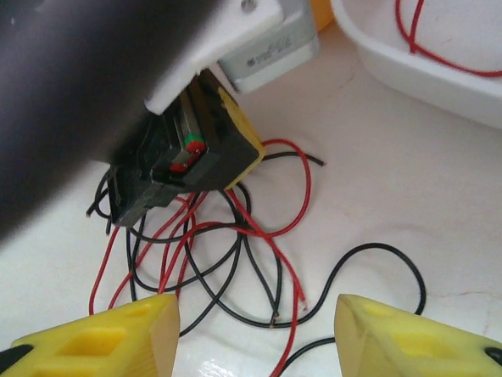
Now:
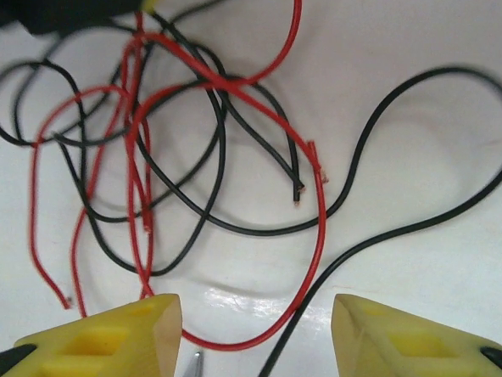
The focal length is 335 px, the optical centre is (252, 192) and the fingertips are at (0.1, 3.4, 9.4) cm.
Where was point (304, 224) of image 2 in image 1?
[282, 324]
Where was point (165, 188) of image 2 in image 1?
[193, 275]
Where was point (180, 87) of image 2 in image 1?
[218, 223]
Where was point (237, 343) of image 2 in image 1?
out of view
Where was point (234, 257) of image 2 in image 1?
[230, 336]
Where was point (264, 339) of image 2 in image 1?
out of view
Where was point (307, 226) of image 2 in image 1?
[284, 326]
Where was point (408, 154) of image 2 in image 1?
[363, 288]
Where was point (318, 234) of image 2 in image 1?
[290, 333]
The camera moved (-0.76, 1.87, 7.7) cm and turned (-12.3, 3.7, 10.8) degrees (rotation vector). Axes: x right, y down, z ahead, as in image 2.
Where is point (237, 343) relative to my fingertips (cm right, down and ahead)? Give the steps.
Match in image 1: out of view, so can't triangulate
Estimated depth ≈ 18.0 cm
Right of the camera = (x - centre x) × depth / focal length = (237 - 252) × 18.0 / 335 = -0.8 cm
Down from the camera = (y - centre y) × depth / focal length = (343 - 192) × 18.0 / 335 = 8.1 cm
From the fingertips = (right, down, depth) - fingertips = (-0.8, 8.1, 18.0) - (0.1, 3.4, 9.4) = (-0.9, 4.7, 8.6) cm
Between the fingers? no
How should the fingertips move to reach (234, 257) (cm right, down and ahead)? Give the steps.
Match in image 1: (230, 336)
Lens distortion: small
With the camera's turn undone = (230, 336) rotated by (12.3, -3.7, -10.8) degrees = (230, 261)
Parallax in x = 230 - 234 = -4 px, too small to triangulate
Estimated depth ≈ 17.7 cm
Right of the camera = (x - centre x) × depth / focal length = (234 - 252) × 17.7 / 335 = -1.0 cm
Down from the camera = (y - centre y) × depth / focal length = (257 - 192) × 17.7 / 335 = 3.4 cm
From the fingertips = (right, down, depth) - fingertips = (-1.0, 3.4, 17.7) - (0.1, 3.4, 9.4) = (-1.1, 0.0, 8.3) cm
Between the fingers? no
